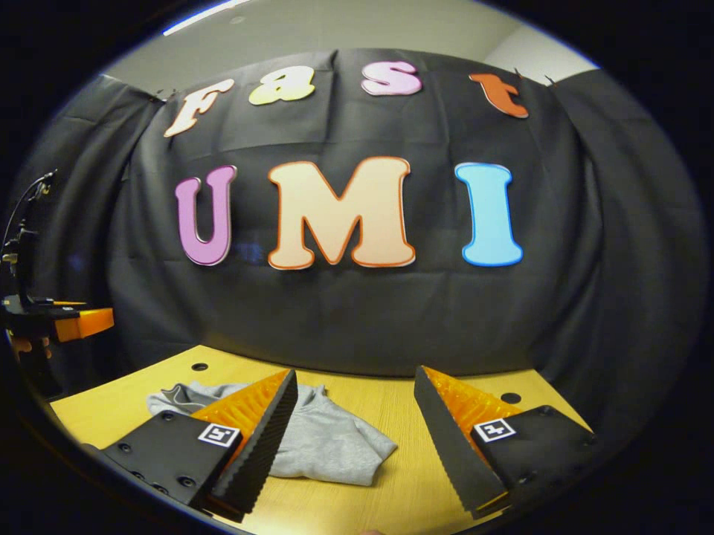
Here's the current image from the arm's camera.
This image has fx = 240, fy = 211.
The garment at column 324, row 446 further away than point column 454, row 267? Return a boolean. False
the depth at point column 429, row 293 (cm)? Point column 429, row 293 sits about 55.7 centimeters away.
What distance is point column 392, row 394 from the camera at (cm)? It's roughly 49.7 centimeters from the lens.
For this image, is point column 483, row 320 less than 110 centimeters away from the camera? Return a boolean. True
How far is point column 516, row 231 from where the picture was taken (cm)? It's 52.4 centimeters away.
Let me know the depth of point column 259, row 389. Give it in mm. Estimated at 108 millimeters.
